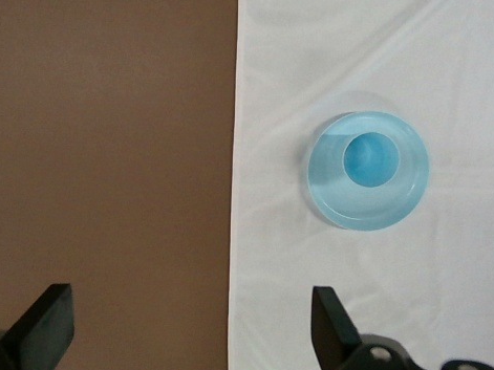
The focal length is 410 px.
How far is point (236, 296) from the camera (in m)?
0.659
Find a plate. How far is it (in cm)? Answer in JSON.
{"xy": [329, 198], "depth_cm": 62.8}
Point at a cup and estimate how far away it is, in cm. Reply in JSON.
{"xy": [370, 158], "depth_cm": 60.5}
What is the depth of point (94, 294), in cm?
66.1
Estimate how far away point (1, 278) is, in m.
0.659
